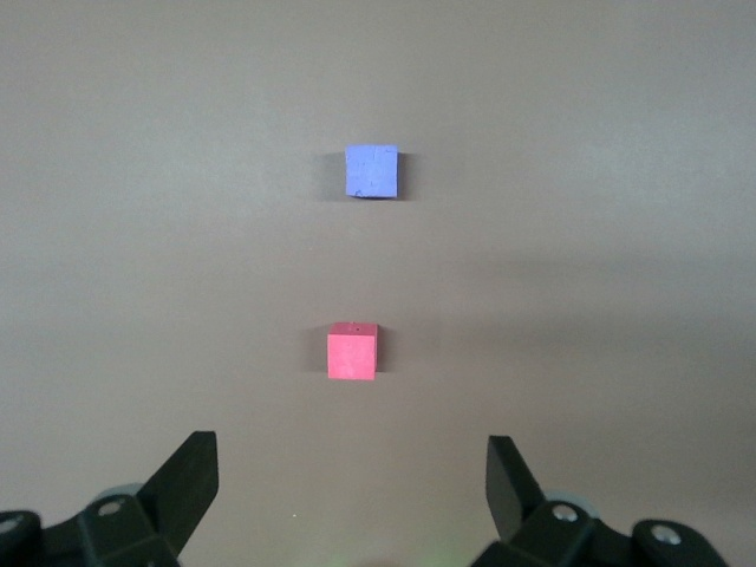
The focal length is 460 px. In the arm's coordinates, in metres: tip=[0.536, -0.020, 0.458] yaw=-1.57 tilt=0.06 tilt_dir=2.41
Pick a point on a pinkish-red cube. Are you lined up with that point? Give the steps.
Pinkish-red cube: at (352, 341)
Going straight down, the gripper lands at: (387, 289)
Error right in the image ≈ -0.043 m
Error up in the image ≈ -0.058 m
Image right, in the arm's axes = (cos(yaw), sin(yaw)) = (cos(-1.57), sin(-1.57)) = (0.001, -1.000)
Image up, in the arm's axes = (-sin(yaw), cos(yaw)) = (1.000, 0.001)
Move = error right × image right + error up × image up = -0.043 × (0.001, -1.000) + (-0.058) × (1.000, 0.001) = (-0.058, 0.043) m
Target = tip + move = (0.536, -0.020) + (-0.058, 0.043) = (0.478, 0.023) m
Distance to move = √((-0.058)² + 0.043²) = 0.072 m
Lined up (within 0.02 m)? 0.072 ≥ 0.02, so no
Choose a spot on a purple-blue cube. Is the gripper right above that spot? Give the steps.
Purple-blue cube: at (371, 164)
Going straight down, the gripper lands at: (387, 289)
Error right in the image ≈ -0.015 m
Error up in the image ≈ 0.157 m
Image right, in the arm's axes = (cos(yaw), sin(yaw)) = (cos(-1.57), sin(-1.57)) = (0.001, -1.000)
Image up, in the arm's axes = (-sin(yaw), cos(yaw)) = (1.000, 0.001)
Move = error right × image right + error up × image up = -0.015 × (0.001, -1.000) + 0.157 × (1.000, 0.001) = (0.157, 0.015) m
Target = tip + move = (0.536, -0.020) + (0.157, 0.015) = (0.693, -0.005) m
Distance to move = √(0.157² + 0.015²) = 0.158 m
Lined up (within 0.02 m)? 0.158 ≥ 0.02, so no
